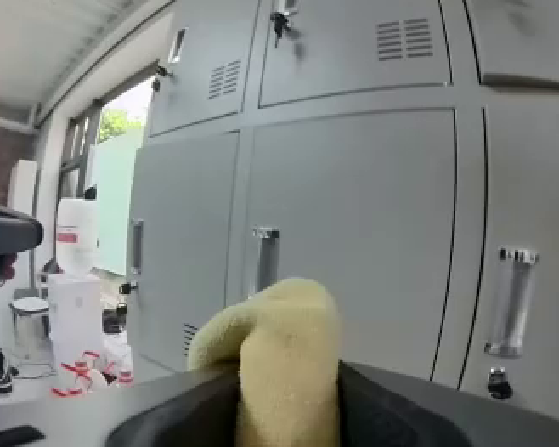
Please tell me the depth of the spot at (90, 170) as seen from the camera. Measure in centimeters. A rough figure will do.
259 centimetres or so.
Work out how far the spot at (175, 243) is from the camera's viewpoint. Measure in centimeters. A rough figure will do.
43 centimetres, roughly.
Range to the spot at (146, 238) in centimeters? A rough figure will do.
Approximately 46 centimetres.
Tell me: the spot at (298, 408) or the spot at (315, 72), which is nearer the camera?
The spot at (298, 408) is closer.
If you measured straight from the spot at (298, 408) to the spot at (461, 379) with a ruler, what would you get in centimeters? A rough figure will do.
Close to 26 centimetres.
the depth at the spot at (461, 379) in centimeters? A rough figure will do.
Depth: 21 centimetres.
